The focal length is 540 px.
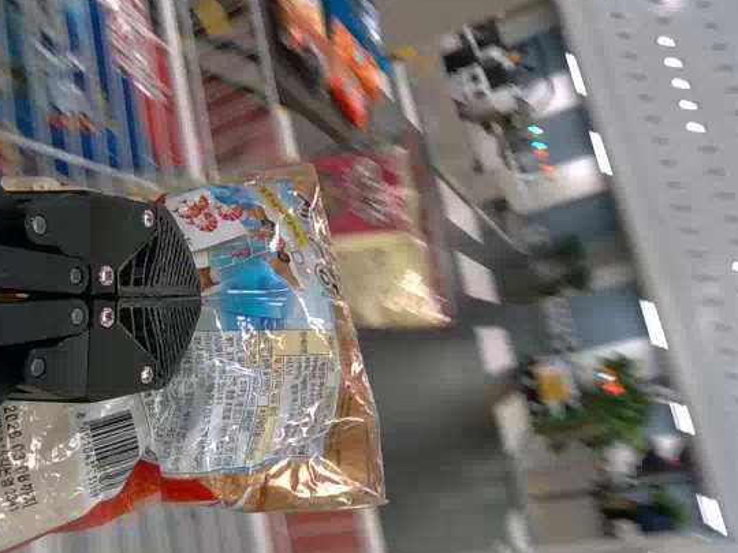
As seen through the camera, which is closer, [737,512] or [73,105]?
[737,512]

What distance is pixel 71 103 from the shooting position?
463 mm

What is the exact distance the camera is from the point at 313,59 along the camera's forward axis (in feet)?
4.231

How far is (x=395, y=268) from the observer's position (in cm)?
39.0

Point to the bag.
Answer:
(278, 377)

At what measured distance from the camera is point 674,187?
35.0cm

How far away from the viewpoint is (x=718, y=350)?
0.330 metres

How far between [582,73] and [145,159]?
0.372 metres

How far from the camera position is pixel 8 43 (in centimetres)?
45.5

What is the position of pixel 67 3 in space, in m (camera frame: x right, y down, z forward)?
(-0.255, -0.232, 0.465)

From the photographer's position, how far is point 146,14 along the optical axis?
0.525 metres

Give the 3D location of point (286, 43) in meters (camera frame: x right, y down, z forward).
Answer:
(-0.183, -0.519, 1.210)

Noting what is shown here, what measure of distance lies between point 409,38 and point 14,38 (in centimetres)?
224.3

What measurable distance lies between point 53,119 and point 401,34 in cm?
221.3

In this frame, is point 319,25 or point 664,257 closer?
point 664,257

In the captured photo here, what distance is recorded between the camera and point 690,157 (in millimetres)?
348

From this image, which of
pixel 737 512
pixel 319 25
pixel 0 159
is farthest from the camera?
pixel 319 25
